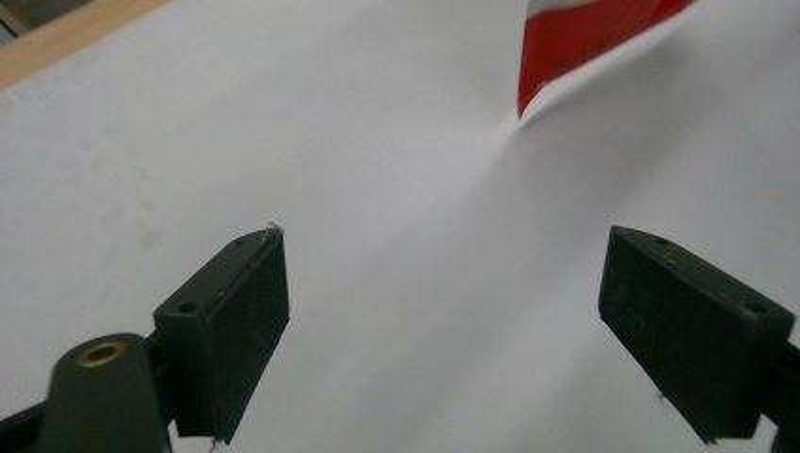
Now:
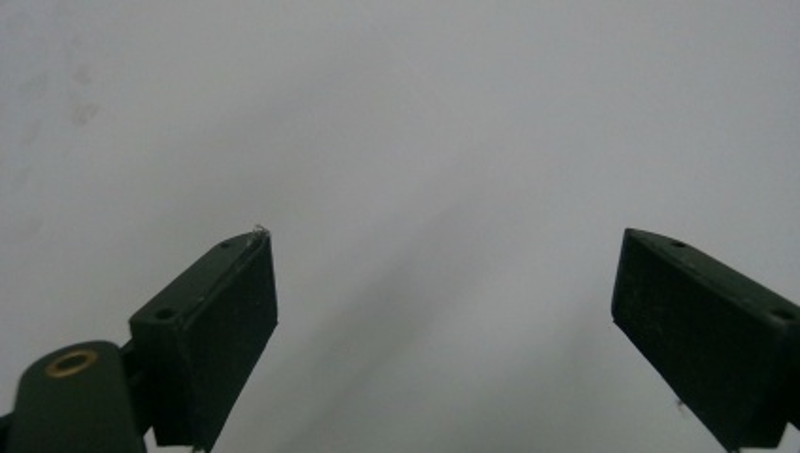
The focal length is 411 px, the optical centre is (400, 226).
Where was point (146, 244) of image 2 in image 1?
hidden
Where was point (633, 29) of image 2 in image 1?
[595, 135]
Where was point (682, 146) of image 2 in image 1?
hidden
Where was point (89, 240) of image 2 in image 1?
hidden
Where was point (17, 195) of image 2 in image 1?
[99, 308]
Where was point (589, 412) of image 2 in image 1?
out of view
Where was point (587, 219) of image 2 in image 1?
[562, 309]
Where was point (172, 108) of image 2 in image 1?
[217, 227]
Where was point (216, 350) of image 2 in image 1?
on the gripper
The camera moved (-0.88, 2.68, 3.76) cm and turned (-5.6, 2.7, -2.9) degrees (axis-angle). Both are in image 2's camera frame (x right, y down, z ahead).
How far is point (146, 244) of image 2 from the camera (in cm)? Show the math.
Same point in image 1: hidden, so can't triangulate
Depth by eye ≈ 16.1 cm
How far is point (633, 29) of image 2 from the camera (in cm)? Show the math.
Same point in image 1: (595, 135)
Lens distortion: small
Without the rotation = (595, 135) rotated by (5.6, -2.7, 2.9) degrees = (582, 104)
Shift in y = 104 - 29 = 75 px
Pixels from centre = 104 - 226 = -122 px
Depth = (focal length × move down - pixels from centre × move ahead) / shift = (411 × 2.68 - (-122) × 3.76) / 75 = (1101.48 - (-458.72)) / 75 = 1560.2 / 75 = 20.8 cm
